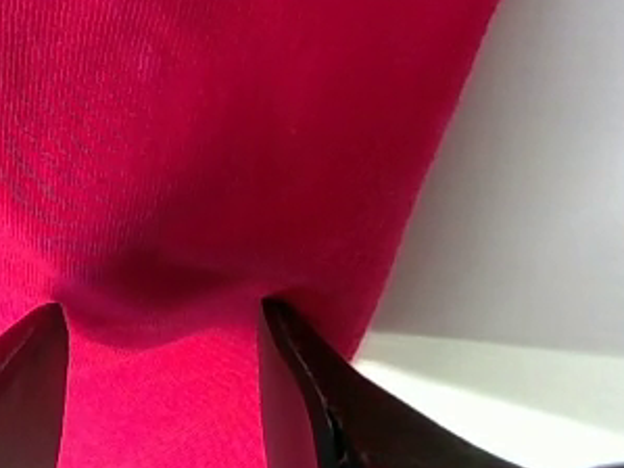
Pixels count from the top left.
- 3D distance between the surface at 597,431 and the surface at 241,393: 6.4 cm
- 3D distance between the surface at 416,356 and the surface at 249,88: 6.2 cm
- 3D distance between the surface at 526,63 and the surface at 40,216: 7.8 cm
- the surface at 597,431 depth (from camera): 15.4 cm
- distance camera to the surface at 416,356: 15.4 cm
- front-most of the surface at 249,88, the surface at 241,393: the surface at 249,88
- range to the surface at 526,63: 11.0 cm
